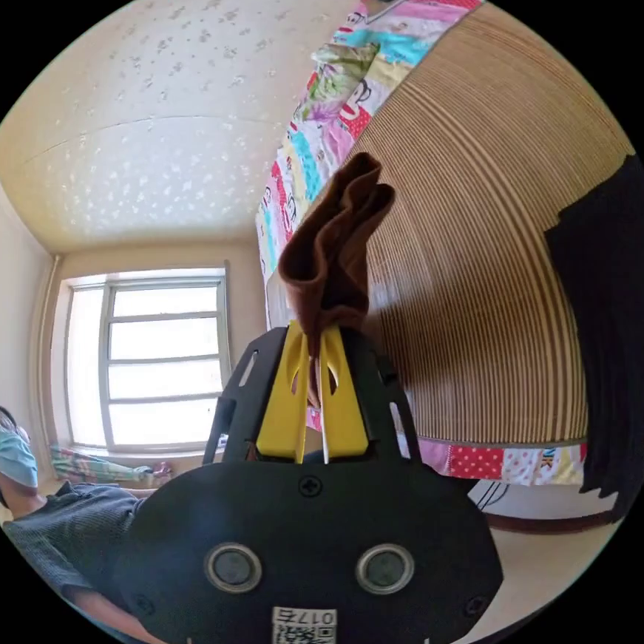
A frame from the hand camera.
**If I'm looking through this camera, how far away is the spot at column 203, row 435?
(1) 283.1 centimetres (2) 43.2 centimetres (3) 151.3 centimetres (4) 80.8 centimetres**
(3)

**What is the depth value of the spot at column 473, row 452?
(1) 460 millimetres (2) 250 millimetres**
(2)

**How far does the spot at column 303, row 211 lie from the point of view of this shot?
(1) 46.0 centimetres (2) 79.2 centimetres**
(2)

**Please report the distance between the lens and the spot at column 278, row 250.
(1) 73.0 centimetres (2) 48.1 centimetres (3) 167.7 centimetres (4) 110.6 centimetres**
(4)

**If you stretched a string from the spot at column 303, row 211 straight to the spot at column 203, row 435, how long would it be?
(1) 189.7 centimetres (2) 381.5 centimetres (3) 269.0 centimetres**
(1)

